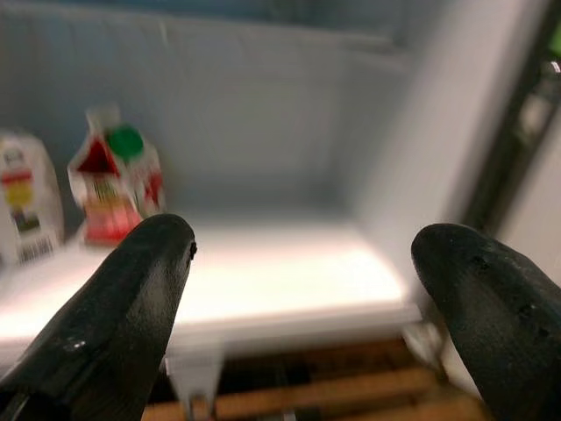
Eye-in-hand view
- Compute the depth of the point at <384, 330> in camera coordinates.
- Roughly 270 millimeters
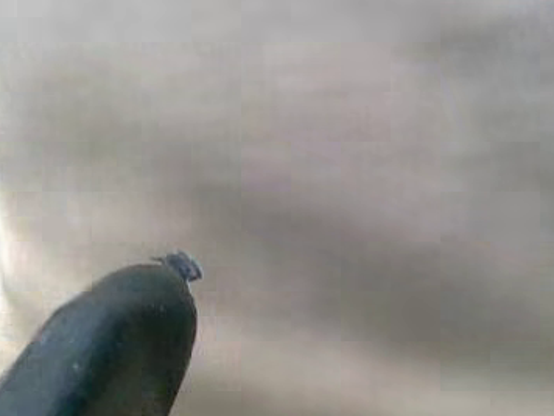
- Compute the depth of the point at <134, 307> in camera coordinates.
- Roughly 82 millimeters
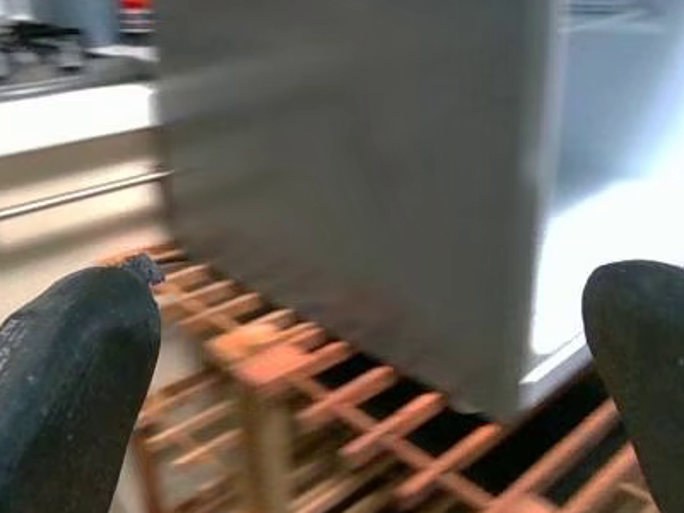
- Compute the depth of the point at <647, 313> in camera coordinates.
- Roughly 88 millimeters
